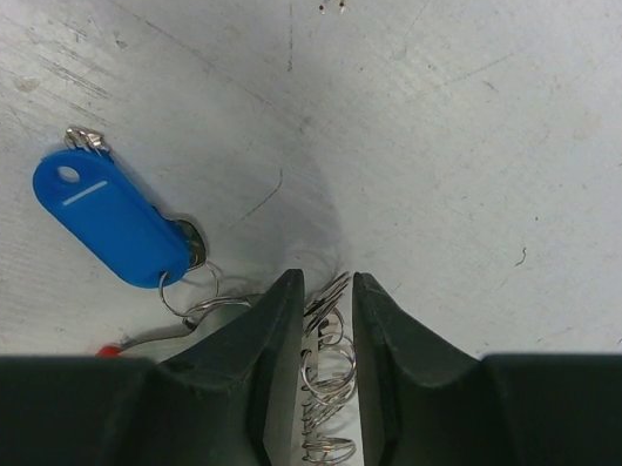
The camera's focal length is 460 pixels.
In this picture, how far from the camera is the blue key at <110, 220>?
I'd say 12.3 centimetres.
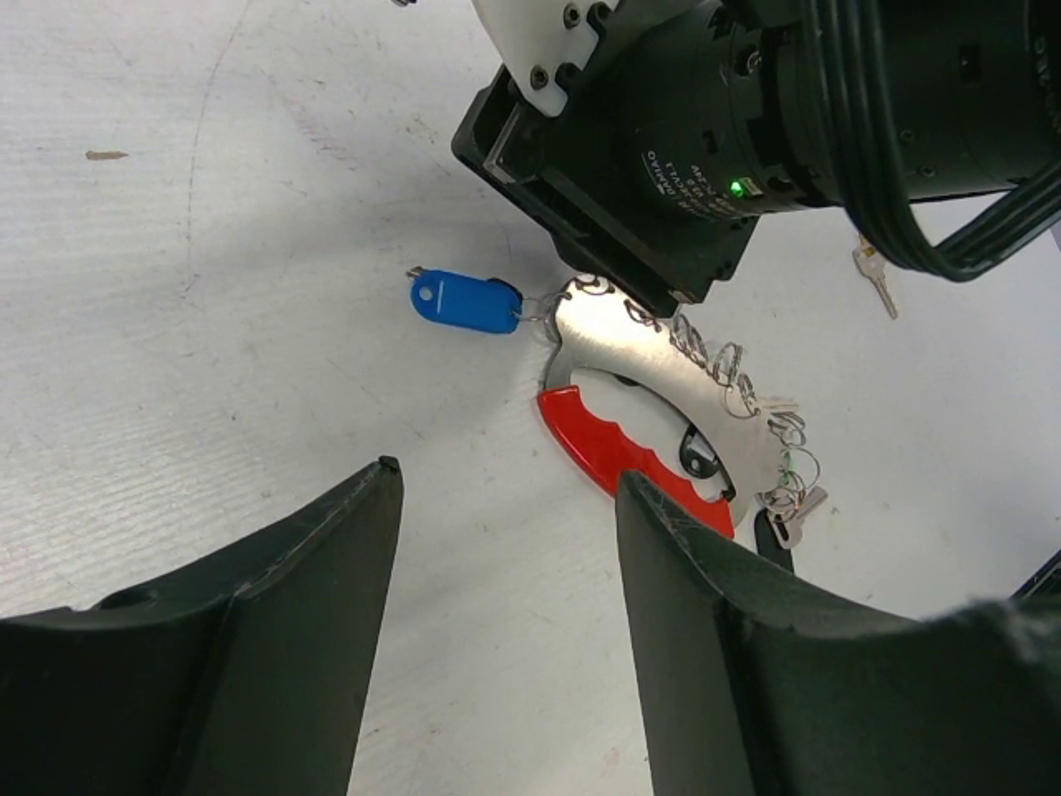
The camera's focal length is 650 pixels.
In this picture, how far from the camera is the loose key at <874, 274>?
I'd say 43.1 centimetres.
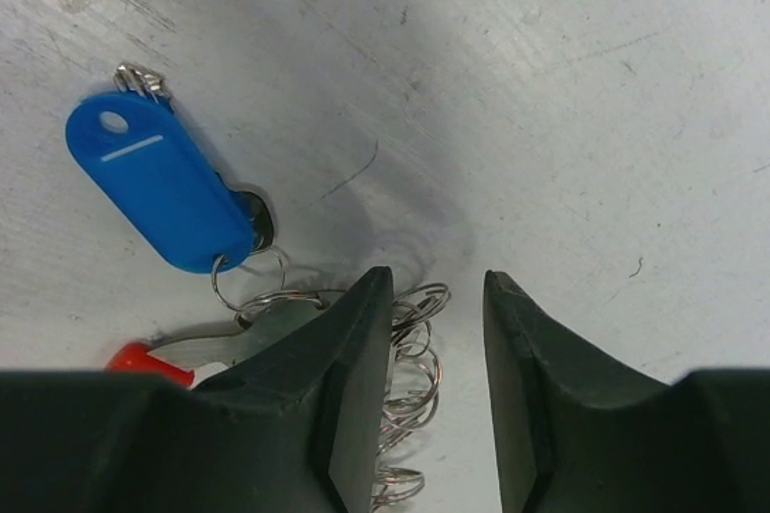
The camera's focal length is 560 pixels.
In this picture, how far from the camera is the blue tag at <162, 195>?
I'd say 11.9 centimetres.
